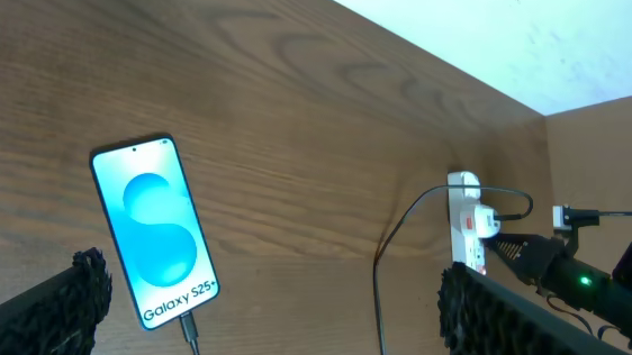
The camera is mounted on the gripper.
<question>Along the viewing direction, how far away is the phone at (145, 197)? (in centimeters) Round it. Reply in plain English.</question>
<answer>The estimated depth of the phone at (145, 197) from the camera is 32 centimeters.</answer>
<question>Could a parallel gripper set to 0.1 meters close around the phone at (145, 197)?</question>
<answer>yes</answer>
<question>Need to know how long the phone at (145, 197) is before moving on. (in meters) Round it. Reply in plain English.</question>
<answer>Based on the photo, the length of the phone at (145, 197) is estimated at 0.16 meters.</answer>
